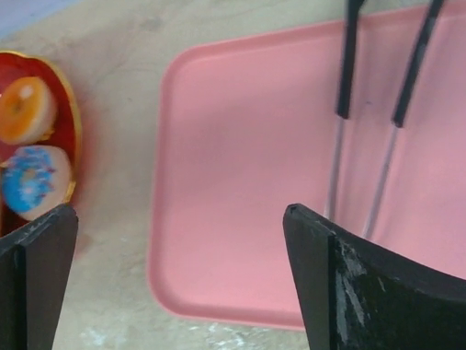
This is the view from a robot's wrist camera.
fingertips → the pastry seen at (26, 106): 28.4 cm
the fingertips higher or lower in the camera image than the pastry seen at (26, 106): lower
